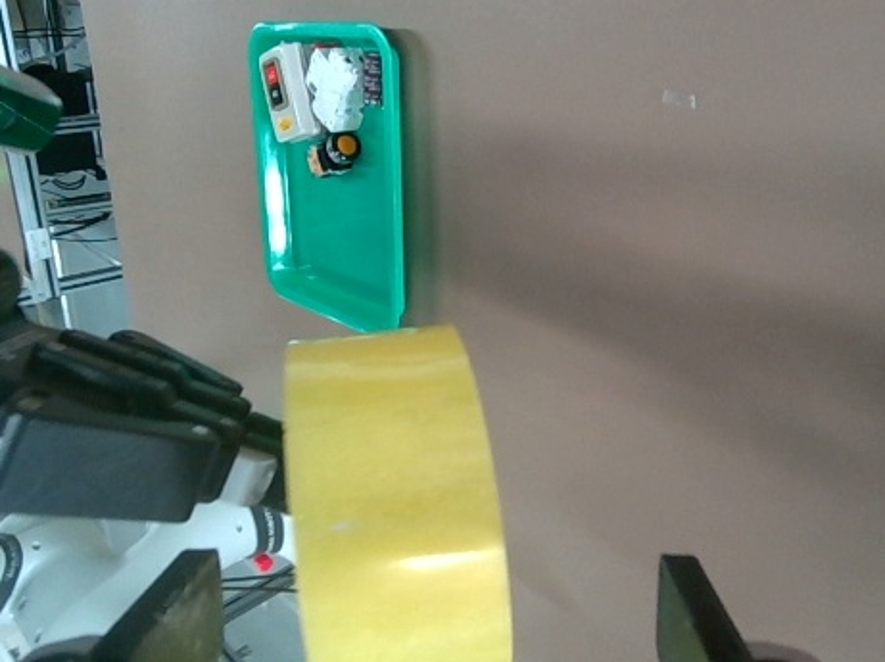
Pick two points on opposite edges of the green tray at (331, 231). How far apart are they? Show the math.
True size ≈ 33.3 cm
Edge pixels: (321, 24), (339, 320)
Size in pixels = √((339 - 321)² + (320 - 24)²) = 297 px
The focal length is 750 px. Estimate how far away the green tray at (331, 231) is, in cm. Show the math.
Depth = focal length × true size / size in pixels = 750 × 33.3 / 297 = 84.1 cm
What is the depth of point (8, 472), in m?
0.21
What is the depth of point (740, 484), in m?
0.59
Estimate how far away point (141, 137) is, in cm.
122.8
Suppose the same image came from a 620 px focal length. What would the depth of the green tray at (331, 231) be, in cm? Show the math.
Depth = focal length × true size / size in pixels = 620 × 33.3 / 297 = 69.5 cm
